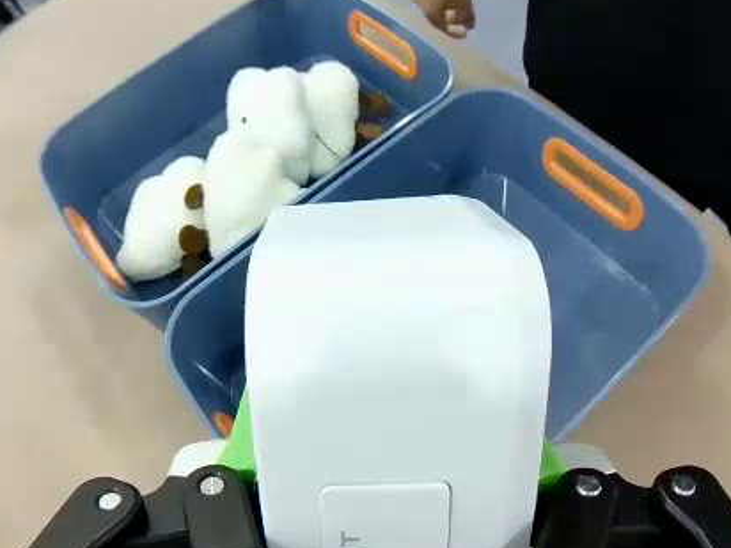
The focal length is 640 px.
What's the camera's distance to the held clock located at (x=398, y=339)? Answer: 3.7 in, roughly.
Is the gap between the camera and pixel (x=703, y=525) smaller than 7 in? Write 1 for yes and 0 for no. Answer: 1
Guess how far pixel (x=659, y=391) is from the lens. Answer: Roughly 15.3 in.
